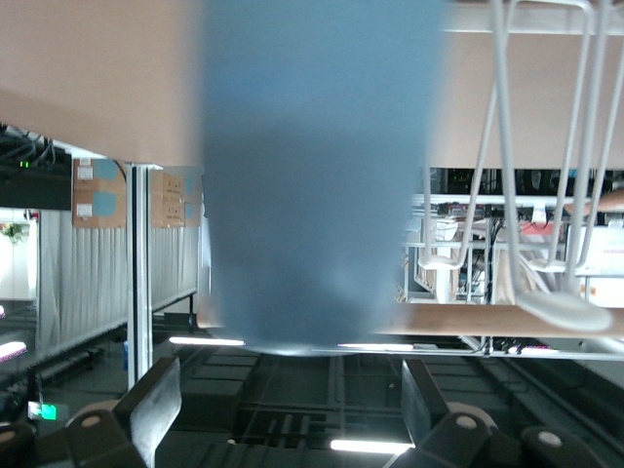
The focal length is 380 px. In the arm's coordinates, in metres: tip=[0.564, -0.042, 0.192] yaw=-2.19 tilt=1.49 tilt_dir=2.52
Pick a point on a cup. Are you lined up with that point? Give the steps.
Cup: at (312, 186)
Spot straight below the gripper: above the picture
Gap right in the picture ≈ 0.007 m
Gap up in the picture ≈ 0.040 m, ignoring height (the point only appears below the landing spot because of the viewpoint)
Picture right, in the arm's axes = (cos(yaw), sin(yaw)) = (cos(-2.19), sin(-2.19)) = (-0.580, -0.814)
Picture up, in the arm's axes = (-sin(yaw), cos(yaw)) = (0.814, -0.580)
Move = gap right × picture right + gap up × picture up = 0.007 × (-0.580, -0.814) + 0.040 × (0.814, -0.580) = (0.028, -0.029) m
Goal = tip + move = (0.564, -0.042) + (0.028, -0.029) = (0.592, -0.071) m
Distance to move = √(0.028² + (-0.029)²) = 0.040 m
Lined up (within 0.02 m)? 0.040 ≥ 0.02, so no
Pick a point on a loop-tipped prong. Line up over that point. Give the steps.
Loop-tipped prong: at (565, 307)
Spot straight below the gripper: above the picture
Gap right in the picture ≈ 0.090 m
Gap up in the picture ≈ 0.044 m, ignoring height (the point only appears below the landing spot because of the viewpoint)
Picture right, in the arm's axes = (cos(yaw), sin(yaw)) = (cos(-2.19), sin(-2.19)) = (-0.580, -0.814)
Picture up, in the arm's axes = (-sin(yaw), cos(yaw)) = (0.814, -0.580)
Move = gap right × picture right + gap up × picture up = 0.090 × (-0.580, -0.814) + 0.044 × (0.814, -0.580) = (-0.016, -0.099) m
Goal = tip + move = (0.564, -0.042) + (-0.016, -0.099) = (0.548, -0.141) m
Distance to move = √((-0.016)² + (-0.099)²) = 0.100 m
Lined up before the move (within 0.02 m)? 0.100 ≥ 0.02, so no
